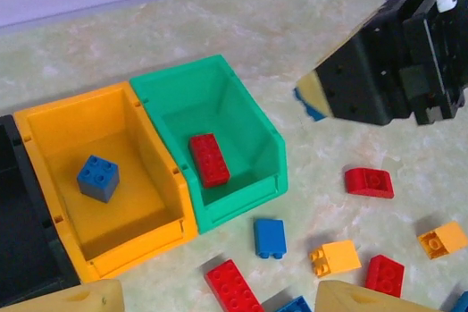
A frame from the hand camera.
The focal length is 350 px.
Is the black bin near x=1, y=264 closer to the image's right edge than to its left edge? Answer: No
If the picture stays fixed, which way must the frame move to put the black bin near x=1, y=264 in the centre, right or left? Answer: Left
